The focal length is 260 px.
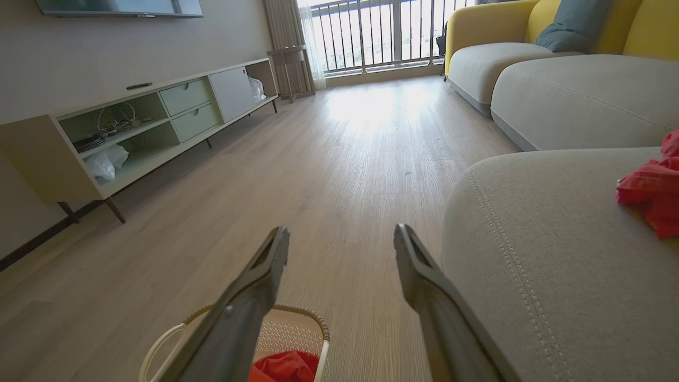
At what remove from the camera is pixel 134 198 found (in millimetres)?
1347

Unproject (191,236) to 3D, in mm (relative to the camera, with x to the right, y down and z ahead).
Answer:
(-558, 175, 986)

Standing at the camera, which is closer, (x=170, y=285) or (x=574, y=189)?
(x=574, y=189)

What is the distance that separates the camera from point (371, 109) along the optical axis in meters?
2.132

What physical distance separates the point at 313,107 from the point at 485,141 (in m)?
1.627

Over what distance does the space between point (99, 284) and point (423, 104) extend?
2096mm

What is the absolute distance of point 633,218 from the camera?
261 millimetres

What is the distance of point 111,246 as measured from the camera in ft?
3.308

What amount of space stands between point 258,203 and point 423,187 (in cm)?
68.1

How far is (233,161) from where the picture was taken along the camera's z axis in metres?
1.598

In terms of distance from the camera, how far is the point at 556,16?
4.614 ft

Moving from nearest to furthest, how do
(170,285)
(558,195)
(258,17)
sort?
(558,195), (170,285), (258,17)

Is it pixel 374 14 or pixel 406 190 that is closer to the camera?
pixel 406 190

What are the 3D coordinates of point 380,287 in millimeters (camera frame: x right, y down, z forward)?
(106, 247, 663)

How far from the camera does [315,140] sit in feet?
5.488

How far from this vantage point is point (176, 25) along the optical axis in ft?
5.706

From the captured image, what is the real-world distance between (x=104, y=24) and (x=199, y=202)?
109.5cm

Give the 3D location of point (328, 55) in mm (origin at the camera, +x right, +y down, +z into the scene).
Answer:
(-128, -1684, 3249)

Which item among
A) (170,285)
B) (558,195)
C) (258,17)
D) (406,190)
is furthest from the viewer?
(258,17)

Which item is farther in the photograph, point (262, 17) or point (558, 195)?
point (262, 17)

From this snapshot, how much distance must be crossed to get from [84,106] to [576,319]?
1.449 m

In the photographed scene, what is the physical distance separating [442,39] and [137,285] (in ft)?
10.268

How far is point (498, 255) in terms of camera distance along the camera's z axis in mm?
309
